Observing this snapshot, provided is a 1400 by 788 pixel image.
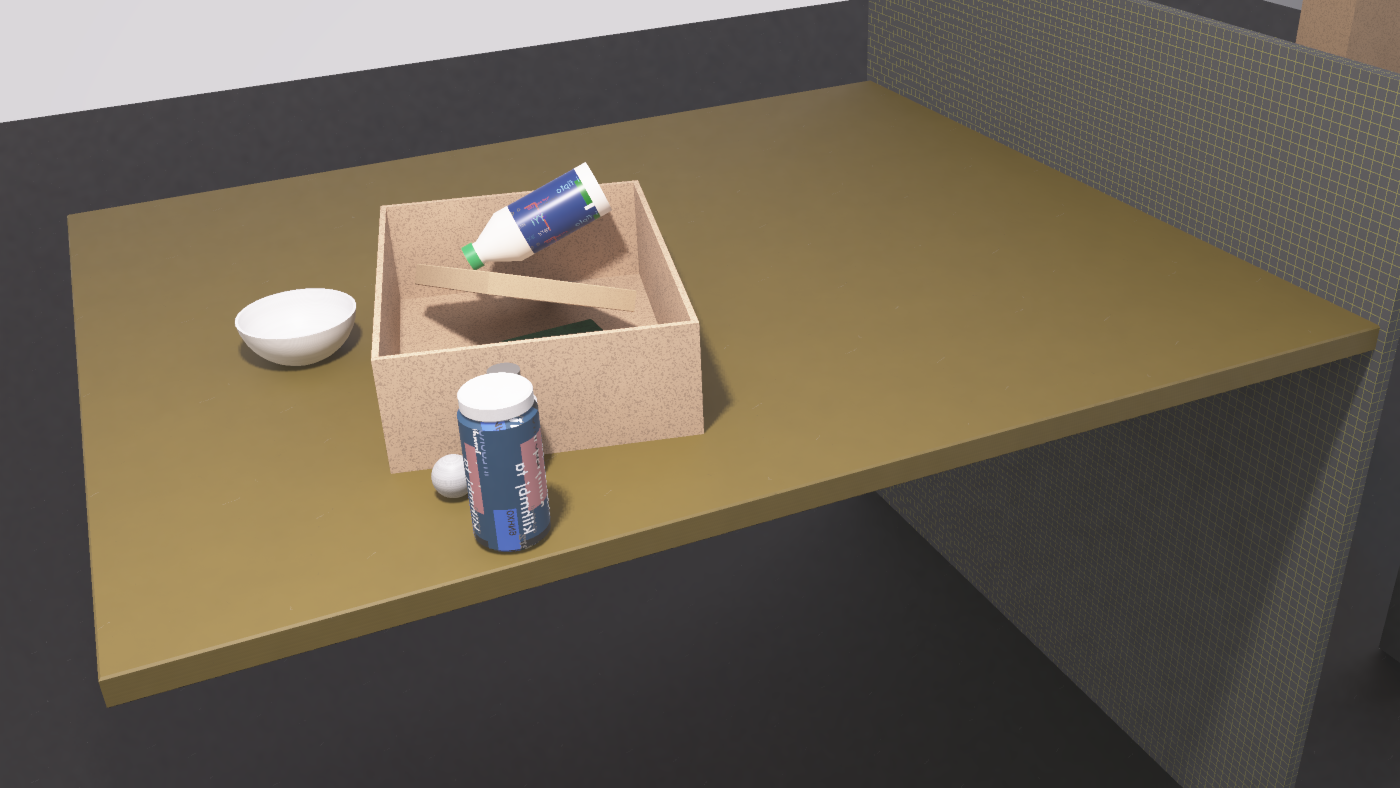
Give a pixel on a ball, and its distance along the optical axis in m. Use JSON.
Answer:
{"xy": [450, 476], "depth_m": 1.215}

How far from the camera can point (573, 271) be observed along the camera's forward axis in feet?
5.39

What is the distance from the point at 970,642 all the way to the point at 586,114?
3178 mm

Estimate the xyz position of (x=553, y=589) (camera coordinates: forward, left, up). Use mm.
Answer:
(2464, 265, -354)

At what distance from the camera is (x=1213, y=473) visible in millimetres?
1769

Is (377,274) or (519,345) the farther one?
(377,274)

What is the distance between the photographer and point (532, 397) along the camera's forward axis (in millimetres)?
1116

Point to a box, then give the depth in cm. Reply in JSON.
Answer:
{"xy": [525, 287], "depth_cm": 136.6}

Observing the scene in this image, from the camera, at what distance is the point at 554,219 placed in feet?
4.97

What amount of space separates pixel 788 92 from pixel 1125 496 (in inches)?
135.26

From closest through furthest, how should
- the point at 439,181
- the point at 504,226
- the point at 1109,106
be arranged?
1. the point at 504,226
2. the point at 1109,106
3. the point at 439,181

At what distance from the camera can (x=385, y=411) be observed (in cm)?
124.9

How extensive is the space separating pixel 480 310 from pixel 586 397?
0.35m

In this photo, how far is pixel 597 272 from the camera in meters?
1.65

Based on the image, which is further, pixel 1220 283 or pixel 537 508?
pixel 1220 283

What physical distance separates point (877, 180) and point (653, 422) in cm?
75.9

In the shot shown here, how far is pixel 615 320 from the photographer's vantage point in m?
1.55

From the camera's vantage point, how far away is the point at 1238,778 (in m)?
1.86

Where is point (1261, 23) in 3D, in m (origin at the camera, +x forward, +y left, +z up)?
(5.743, -2.370, 1.564)
